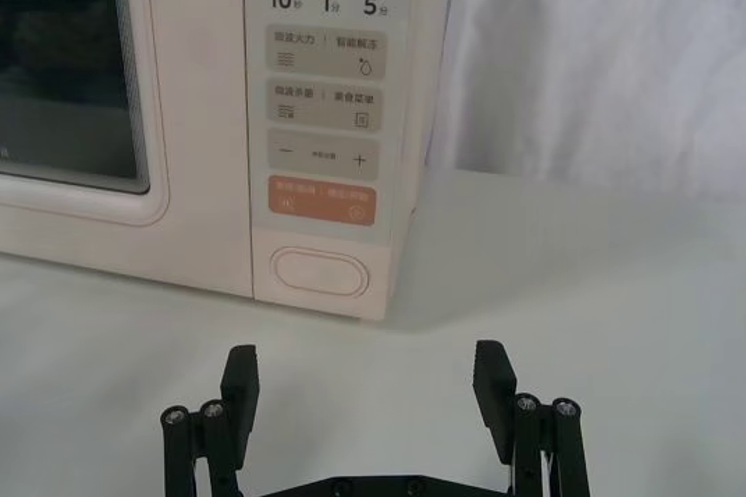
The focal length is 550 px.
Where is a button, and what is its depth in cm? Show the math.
Position in the image: (311, 270)
Edges: (272, 264), (368, 279)
Size in the image = sqrt((368 - 272)**2 + (279 - 264)**2) = 97 px
Physical size ~ 5.7 cm
Distance from the camera = focal length * physical size / size in the image = 550 * 5.7 / 97 = 32.3 cm
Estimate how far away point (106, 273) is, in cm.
36.9
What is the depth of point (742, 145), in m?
0.556
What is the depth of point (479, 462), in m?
0.257
